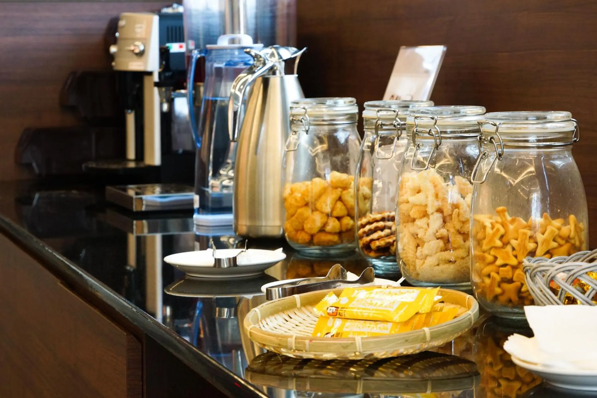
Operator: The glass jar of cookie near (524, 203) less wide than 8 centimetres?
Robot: No.
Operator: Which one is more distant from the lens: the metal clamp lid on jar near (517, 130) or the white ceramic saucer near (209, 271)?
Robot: The white ceramic saucer.
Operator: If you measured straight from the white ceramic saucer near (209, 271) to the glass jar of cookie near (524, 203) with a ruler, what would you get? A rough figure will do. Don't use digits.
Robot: Forty-five centimetres.
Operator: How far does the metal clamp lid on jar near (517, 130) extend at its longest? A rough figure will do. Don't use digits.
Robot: Ten centimetres.
